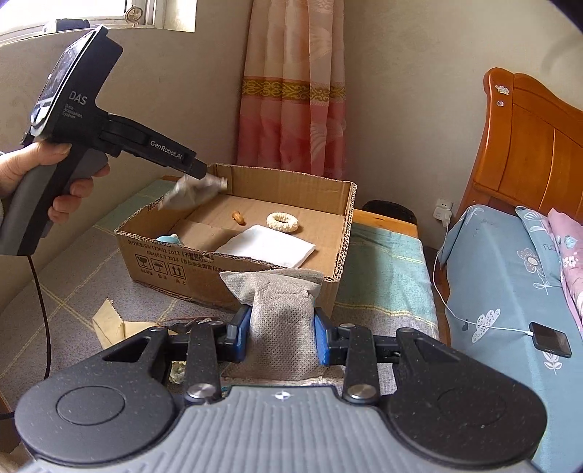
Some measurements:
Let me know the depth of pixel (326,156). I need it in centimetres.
The camera is 96.1 centimetres from pixel (326,156).
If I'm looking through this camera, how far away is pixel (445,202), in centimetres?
The depth is 113.9 centimetres.
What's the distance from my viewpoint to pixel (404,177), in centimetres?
Somewhere near 115.0 centimetres.
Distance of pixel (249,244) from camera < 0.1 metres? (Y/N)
N
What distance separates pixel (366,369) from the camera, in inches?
2.6 inches.
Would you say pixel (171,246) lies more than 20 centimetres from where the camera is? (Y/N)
Y
